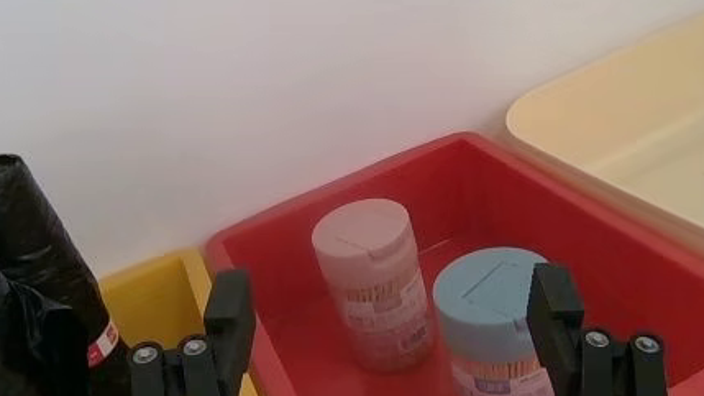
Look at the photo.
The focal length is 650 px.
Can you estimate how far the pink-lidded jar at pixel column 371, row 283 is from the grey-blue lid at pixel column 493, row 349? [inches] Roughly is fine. The segment joining the grey-blue lid and the pink-lidded jar has a length of 3 inches.
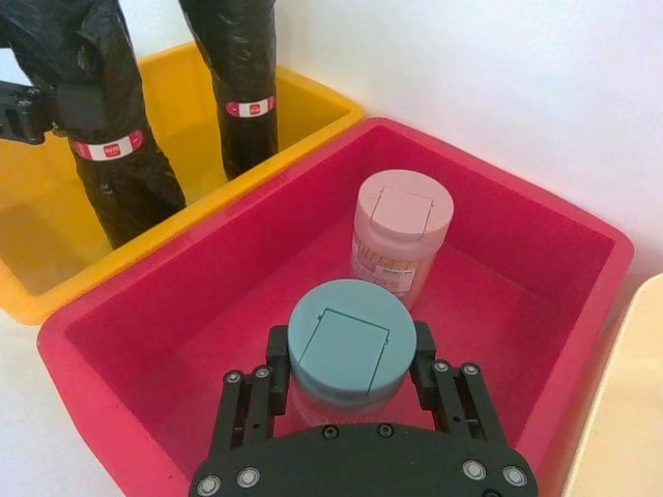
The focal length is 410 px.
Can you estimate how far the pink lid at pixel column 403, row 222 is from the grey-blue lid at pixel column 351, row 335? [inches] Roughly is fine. The segment joining the grey-blue lid at pixel column 351, row 335 and the pink lid at pixel column 403, row 222 has a length of 3 inches.
